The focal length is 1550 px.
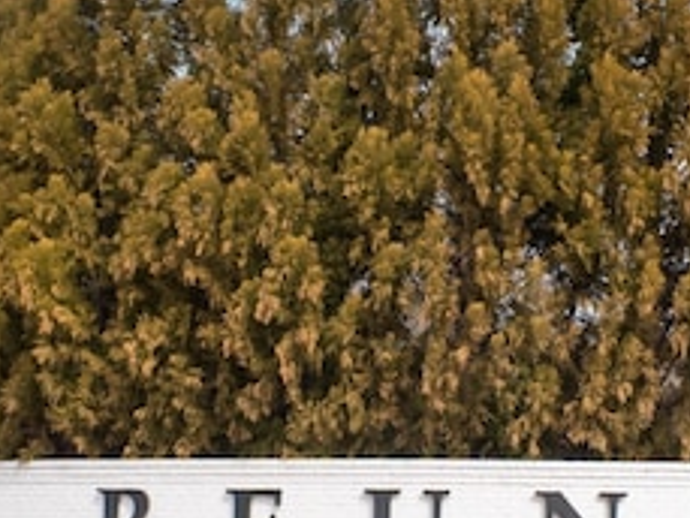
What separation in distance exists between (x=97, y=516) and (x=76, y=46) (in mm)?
4998

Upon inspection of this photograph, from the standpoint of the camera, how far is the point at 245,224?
14.9 meters

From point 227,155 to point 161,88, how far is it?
1.53 meters

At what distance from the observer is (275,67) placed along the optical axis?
1545cm

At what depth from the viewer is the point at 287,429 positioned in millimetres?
14761

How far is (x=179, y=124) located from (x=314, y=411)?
3.19m

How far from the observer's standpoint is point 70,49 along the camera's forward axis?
1659 cm

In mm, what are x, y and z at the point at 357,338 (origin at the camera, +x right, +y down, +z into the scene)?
(121, 752, 14695)

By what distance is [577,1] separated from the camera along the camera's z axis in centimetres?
1542

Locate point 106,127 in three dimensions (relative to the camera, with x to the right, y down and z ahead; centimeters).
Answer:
(-235, -131, 1579)

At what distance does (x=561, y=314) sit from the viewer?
14.5 meters

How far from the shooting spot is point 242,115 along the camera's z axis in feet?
50.0

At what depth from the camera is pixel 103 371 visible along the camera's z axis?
1539 centimetres

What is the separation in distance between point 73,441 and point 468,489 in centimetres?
418

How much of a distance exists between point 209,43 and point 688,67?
15.7ft

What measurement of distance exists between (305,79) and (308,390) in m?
3.16

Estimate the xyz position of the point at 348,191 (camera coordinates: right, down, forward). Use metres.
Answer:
(0.04, -0.64, 14.63)

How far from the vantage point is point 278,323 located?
48.6 ft

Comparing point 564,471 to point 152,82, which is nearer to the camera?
point 564,471
